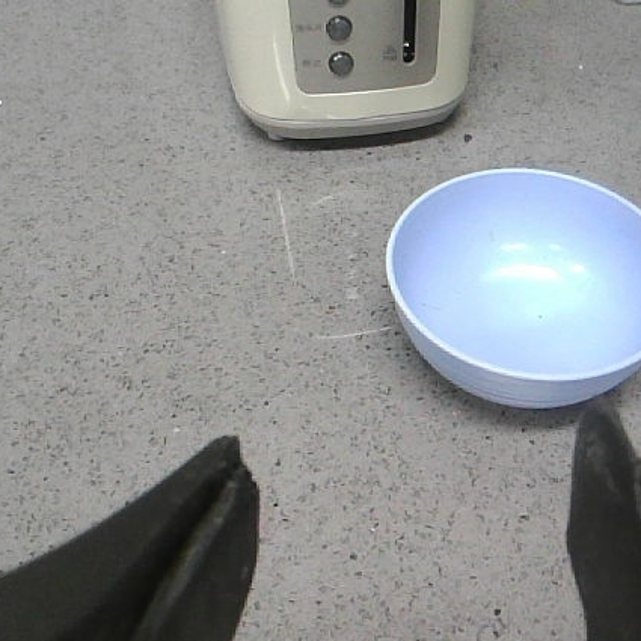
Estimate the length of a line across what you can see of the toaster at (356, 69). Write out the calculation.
Real span ≈ 14.4 cm
Opposite edges: (228, 69), (468, 69)
Span in pixels = 468 − 228 = 240 px
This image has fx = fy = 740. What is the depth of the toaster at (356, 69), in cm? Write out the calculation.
Distance from the camera = focal length × real span ÷ span in pixels = 740 × 14.4 ÷ 240 = 44.4 cm
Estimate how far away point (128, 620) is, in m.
0.067
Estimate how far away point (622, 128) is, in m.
0.499
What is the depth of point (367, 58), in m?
0.423
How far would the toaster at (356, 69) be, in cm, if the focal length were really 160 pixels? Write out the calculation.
Distance from the camera = focal length × real span ÷ span in pixels = 160 × 14.4 ÷ 240 = 9.6 cm
